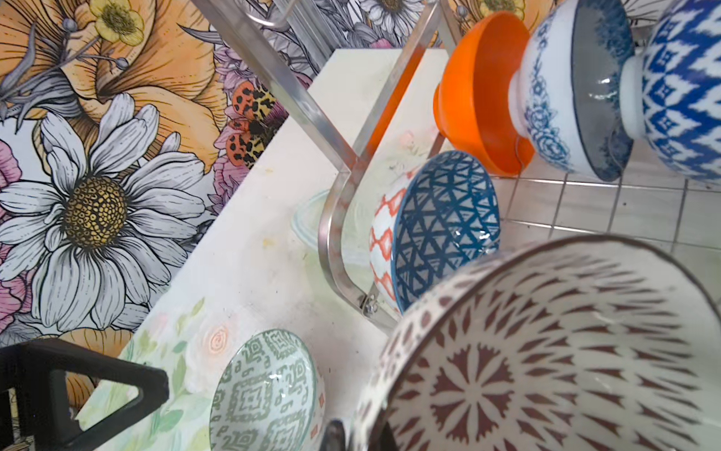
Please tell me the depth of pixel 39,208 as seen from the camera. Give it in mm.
Around 503 millimetres.
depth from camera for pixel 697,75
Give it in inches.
Around 7.0 inches.
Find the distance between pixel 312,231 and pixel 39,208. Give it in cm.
Around 37.9 centimetres.
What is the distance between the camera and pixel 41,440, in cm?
Around 19.3 centimetres.
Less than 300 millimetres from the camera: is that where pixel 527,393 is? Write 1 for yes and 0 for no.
1
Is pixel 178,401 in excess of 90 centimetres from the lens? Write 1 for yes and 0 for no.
0
